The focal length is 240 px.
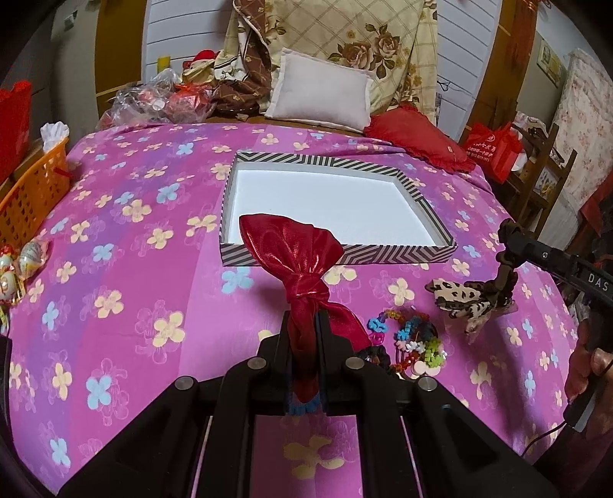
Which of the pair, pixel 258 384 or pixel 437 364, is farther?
pixel 437 364

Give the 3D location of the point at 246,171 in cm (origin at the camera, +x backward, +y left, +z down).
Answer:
(-39.2, 10.7, -15.4)

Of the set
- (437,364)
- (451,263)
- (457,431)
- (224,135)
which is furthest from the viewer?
(224,135)

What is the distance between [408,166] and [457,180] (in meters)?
0.192

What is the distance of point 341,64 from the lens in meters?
0.772

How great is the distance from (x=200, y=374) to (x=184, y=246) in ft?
0.521

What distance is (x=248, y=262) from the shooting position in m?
0.257

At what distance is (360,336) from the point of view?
12.7 centimetres

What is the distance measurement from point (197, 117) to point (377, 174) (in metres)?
0.623

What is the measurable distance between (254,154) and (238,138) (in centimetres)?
19.2

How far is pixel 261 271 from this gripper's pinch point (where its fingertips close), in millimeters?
142

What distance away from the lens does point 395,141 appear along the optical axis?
0.674 m

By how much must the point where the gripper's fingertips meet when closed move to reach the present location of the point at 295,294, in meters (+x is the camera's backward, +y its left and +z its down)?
(0.006, 0.006, -0.015)

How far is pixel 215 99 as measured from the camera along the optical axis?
0.681 metres

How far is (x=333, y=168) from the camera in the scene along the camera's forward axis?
0.423 metres

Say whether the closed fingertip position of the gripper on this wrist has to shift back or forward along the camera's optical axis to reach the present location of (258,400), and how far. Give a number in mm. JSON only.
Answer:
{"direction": "back", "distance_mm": 68}

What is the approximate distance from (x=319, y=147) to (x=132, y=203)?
1.312ft

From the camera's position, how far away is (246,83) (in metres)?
0.675

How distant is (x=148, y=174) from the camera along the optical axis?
362 millimetres

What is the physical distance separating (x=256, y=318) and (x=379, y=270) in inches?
6.55

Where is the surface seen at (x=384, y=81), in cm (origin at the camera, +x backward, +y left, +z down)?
(-78.9, -34.5, -78.1)

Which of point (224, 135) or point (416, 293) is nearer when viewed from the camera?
point (416, 293)

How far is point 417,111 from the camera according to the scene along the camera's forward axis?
799 millimetres

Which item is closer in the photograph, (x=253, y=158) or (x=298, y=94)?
(x=253, y=158)

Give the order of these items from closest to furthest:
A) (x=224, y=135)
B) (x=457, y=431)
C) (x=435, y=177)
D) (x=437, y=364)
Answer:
(x=457, y=431)
(x=437, y=364)
(x=224, y=135)
(x=435, y=177)

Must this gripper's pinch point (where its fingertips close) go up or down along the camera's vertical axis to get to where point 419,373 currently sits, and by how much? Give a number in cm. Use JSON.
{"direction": "down", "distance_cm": 8.4}

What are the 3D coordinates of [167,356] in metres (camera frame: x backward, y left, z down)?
(-0.177, 0.130, 0.093)
